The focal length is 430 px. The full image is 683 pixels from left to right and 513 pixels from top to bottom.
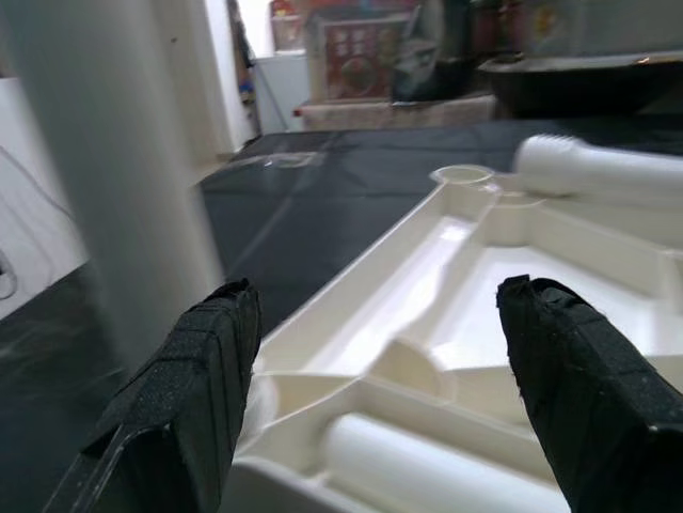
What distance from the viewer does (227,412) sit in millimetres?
77

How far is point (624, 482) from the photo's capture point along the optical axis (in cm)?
6.1

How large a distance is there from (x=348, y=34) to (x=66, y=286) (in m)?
1.010

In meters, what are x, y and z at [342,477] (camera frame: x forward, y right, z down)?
(0.146, 0.002, 0.077)

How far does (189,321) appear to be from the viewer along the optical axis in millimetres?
81

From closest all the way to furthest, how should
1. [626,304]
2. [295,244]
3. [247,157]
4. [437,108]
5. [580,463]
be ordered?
[580,463] < [626,304] < [295,244] < [247,157] < [437,108]

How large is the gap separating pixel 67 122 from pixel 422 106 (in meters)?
1.120

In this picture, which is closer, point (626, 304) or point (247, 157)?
point (626, 304)

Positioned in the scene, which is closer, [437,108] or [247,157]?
[247,157]

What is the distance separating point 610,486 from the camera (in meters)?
0.063

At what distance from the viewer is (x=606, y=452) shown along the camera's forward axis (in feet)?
0.206

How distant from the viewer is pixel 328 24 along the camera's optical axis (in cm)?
111.2

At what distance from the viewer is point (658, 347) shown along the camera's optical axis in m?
0.208

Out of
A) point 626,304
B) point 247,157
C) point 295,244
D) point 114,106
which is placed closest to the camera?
point 114,106

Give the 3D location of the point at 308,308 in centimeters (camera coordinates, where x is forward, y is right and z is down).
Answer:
(23.4, -1.5, 3.1)

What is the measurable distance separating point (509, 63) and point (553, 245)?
2.368ft

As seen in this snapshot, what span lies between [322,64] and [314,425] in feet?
3.819

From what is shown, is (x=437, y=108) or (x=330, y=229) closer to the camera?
(x=330, y=229)

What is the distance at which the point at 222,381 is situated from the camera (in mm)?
76

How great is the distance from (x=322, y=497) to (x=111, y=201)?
10.5 cm

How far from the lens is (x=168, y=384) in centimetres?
6.5

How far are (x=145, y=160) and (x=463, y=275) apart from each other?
0.214 meters

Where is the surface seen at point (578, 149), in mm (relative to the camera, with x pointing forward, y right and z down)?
(314, 180, -75)
